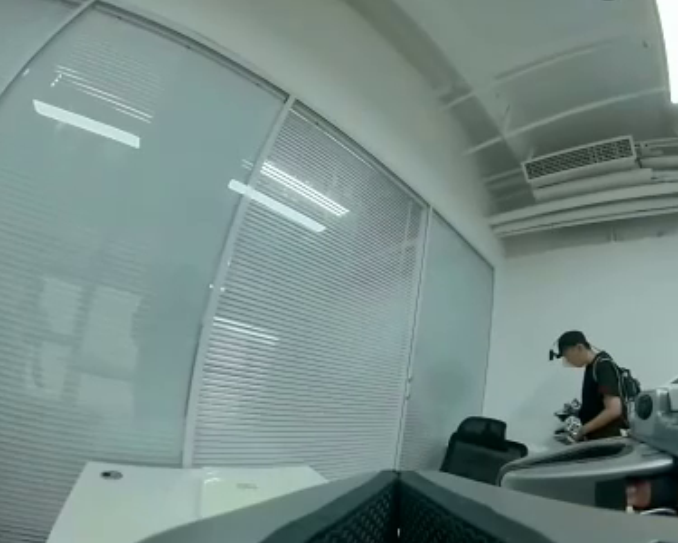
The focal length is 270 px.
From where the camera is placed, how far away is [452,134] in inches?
84.29

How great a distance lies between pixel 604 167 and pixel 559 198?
1.419ft

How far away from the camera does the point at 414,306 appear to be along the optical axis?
4.917ft

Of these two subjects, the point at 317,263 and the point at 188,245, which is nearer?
the point at 188,245

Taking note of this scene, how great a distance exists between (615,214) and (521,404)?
5.462 feet

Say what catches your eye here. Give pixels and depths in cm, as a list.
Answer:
- table (158, 502): 47.7 cm

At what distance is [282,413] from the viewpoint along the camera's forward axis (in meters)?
0.951

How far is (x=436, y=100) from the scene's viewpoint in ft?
6.849

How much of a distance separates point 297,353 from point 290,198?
0.640m

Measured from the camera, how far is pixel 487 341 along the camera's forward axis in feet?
6.422

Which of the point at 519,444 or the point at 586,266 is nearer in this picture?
the point at 519,444

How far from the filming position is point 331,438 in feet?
3.390

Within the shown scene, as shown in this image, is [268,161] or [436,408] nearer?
[268,161]

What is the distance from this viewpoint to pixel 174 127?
936mm

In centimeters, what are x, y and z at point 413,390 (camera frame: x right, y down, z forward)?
(39.9, 64.5, 135.4)

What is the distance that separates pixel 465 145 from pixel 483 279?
1215 millimetres

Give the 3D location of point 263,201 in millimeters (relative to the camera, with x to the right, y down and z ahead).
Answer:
(-297, -276, 1102)

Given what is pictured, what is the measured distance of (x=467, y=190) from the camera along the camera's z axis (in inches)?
82.84
